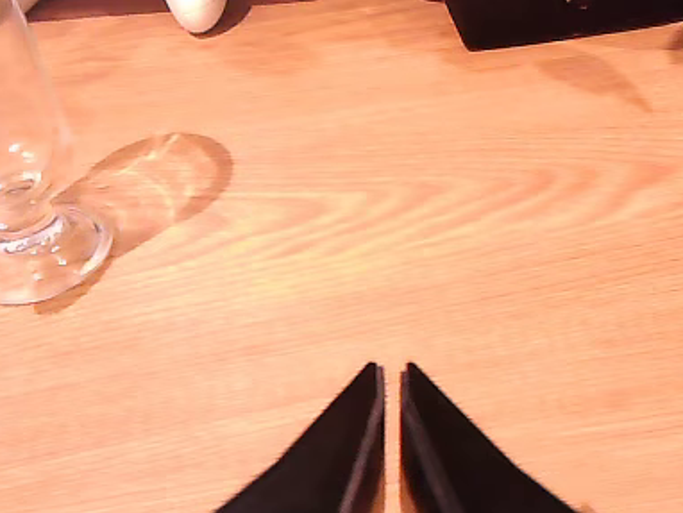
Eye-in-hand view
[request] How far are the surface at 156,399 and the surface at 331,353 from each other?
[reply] roughly 58 mm
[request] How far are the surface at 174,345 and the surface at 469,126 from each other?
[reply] roughly 161 mm
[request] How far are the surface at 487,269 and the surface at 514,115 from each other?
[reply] roughly 97 mm
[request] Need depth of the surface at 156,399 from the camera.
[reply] The camera is 269 mm from the surface at 156,399.
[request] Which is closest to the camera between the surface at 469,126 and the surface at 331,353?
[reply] The surface at 331,353 is in front.
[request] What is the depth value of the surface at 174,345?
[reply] Roughly 284 mm.
